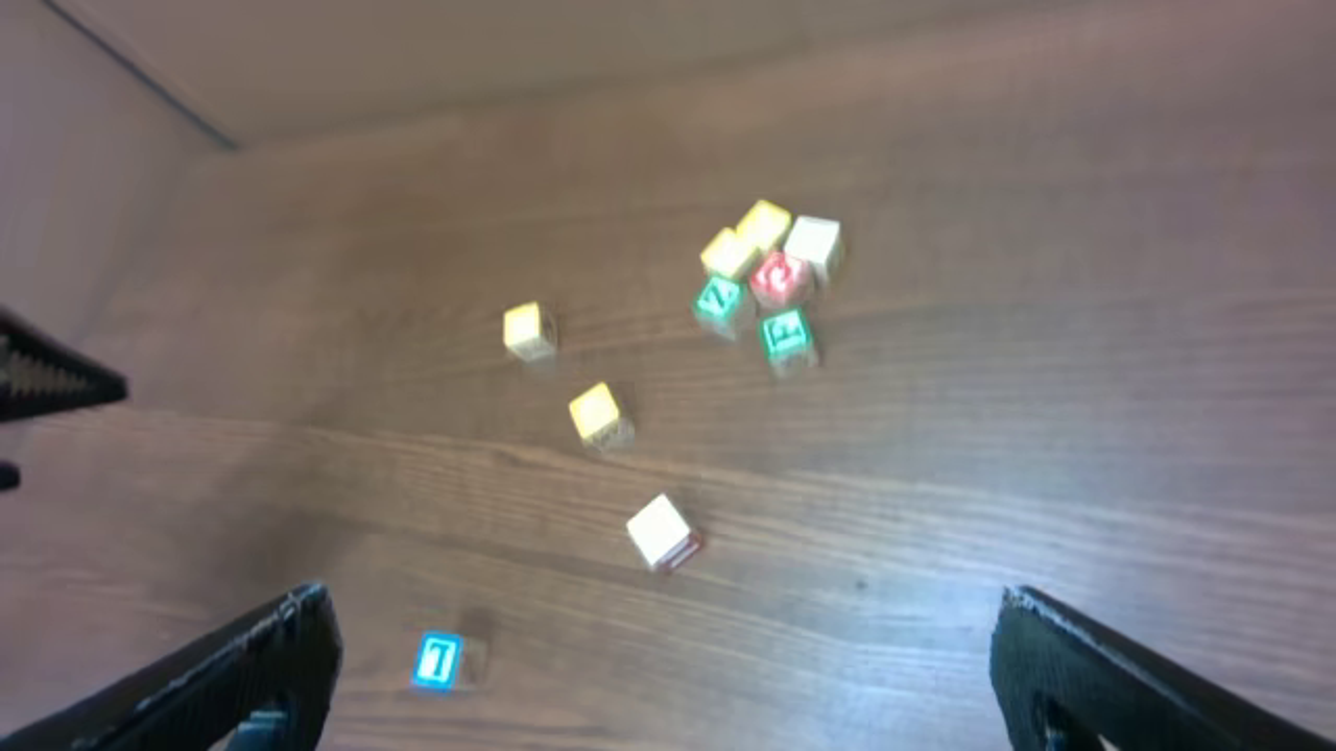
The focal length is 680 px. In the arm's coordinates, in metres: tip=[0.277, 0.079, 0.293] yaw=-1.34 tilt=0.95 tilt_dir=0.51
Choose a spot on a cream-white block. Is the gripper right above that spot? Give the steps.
Cream-white block: pixel (658, 530)
Where the gripper would land: (875, 693)
Gap right in the picture ~ -0.111 m
Gap up in the picture ~ 0.088 m
Picture right, in the arm's axes = (cos(yaw), sin(yaw)) = (cos(-1.34), sin(-1.34)) = (0.229, -0.973)
Picture up, in the arm's axes = (-sin(yaw), cos(yaw)) = (0.973, 0.229)
Move = gap right * picture right + gap up * picture up = -0.111 * (0.229, -0.973) + 0.088 * (0.973, 0.229) = (0.060, 0.128) m
Target = tip + move = (0.277, 0.079) + (0.060, 0.128) = (0.337, 0.207) m
Length of the move = sqrt(0.060**2 + 0.128**2) = 0.141 m
Lined up (within 0.02 m)? 0.141 >= 0.02, so no
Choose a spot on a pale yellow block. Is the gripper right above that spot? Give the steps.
Pale yellow block: pixel (600, 409)
Where the gripper would land: (875, 693)
Gap right in the picture ~ -0.154 m
Gap up in the picture ~ 0.174 m
Picture right, in the arm's axes = (cos(yaw), sin(yaw)) = (cos(-1.34), sin(-1.34)) = (0.229, -0.973)
Picture up, in the arm's axes = (-sin(yaw), cos(yaw)) = (0.973, 0.229)
Move = gap right * picture right + gap up * picture up = -0.154 * (0.229, -0.973) + 0.174 * (0.973, 0.229) = (0.134, 0.190) m
Target = tip + move = (0.277, 0.079) + (0.134, 0.190) = (0.411, 0.269) m
Length of the move = sqrt(0.134**2 + 0.190**2) = 0.232 m
Lined up (within 0.02 m)? 0.232 >= 0.02, so no
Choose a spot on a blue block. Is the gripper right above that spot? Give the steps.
Blue block: pixel (437, 662)
Where the gripper would land: (875, 693)
Gap right in the picture ~ -0.258 m
Gap up in the picture ~ 0.017 m
Picture right, in the arm's axes = (cos(yaw), sin(yaw)) = (cos(-1.34), sin(-1.34)) = (0.229, -0.973)
Picture up, in the arm's axes = (-sin(yaw), cos(yaw)) = (0.973, 0.229)
Move = gap right * picture right + gap up * picture up = -0.258 * (0.229, -0.973) + 0.017 * (0.973, 0.229) = (-0.043, 0.255) m
Target = tip + move = (0.277, 0.079) + (-0.043, 0.255) = (0.234, 0.334) m
Length of the move = sqrt((-0.043)**2 + 0.255**2) = 0.259 m
Lined up (within 0.02 m)? 0.259 >= 0.02, so no
